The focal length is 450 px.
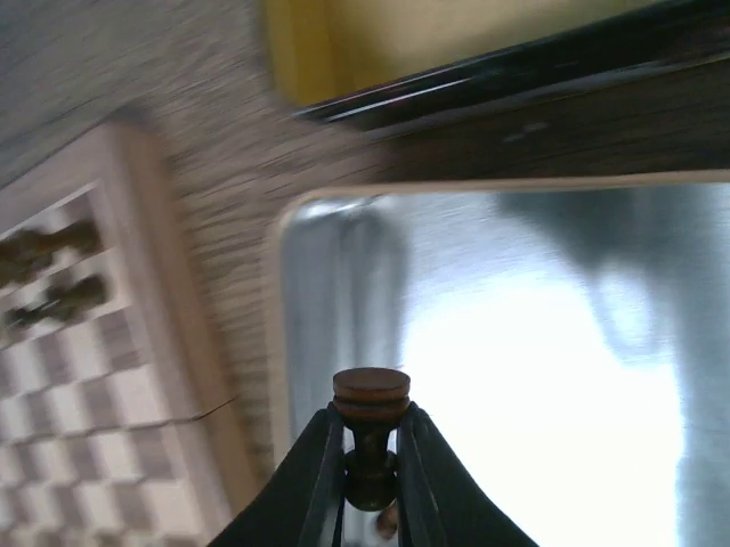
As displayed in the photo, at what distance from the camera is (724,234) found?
0.128m

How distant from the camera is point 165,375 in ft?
0.687

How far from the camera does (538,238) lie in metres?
0.150

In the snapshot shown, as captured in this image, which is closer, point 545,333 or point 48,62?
point 545,333

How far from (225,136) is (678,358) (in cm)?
19.7

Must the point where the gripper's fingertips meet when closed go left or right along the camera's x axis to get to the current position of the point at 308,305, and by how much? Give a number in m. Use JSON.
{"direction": "left", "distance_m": 0.021}

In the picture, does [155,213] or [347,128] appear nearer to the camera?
[347,128]

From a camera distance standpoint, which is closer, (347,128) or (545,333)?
(545,333)

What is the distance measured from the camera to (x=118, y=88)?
22.9cm

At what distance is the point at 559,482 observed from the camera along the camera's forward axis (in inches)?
6.27

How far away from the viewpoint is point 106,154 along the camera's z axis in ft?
0.671

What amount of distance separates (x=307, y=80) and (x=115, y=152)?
0.117 m

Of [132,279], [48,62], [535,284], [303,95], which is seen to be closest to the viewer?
[303,95]

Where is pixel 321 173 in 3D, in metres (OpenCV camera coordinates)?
(-0.017, -0.041, 0.185)

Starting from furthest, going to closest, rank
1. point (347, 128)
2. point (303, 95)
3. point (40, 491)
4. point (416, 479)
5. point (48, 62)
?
point (40, 491) → point (48, 62) → point (347, 128) → point (303, 95) → point (416, 479)

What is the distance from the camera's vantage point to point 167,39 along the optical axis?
210mm

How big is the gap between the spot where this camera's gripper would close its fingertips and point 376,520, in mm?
115

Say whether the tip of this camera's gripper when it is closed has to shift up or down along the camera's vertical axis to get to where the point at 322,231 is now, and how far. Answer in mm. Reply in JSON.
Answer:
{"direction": "up", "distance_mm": 49}

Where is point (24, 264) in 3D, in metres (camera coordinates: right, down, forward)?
(-0.169, -0.004, 0.219)

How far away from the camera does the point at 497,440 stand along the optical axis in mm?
167

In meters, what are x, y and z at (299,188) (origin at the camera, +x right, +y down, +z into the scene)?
(-0.027, -0.036, 0.191)

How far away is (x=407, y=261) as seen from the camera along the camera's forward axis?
0.172m

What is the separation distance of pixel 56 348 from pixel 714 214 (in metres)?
0.304

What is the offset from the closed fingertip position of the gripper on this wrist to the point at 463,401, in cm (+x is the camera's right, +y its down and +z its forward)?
(3.7, 1.5, 7.6)

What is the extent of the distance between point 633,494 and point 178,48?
0.261 m

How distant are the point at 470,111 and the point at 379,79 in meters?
0.040

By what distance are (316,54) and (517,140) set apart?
0.244 ft
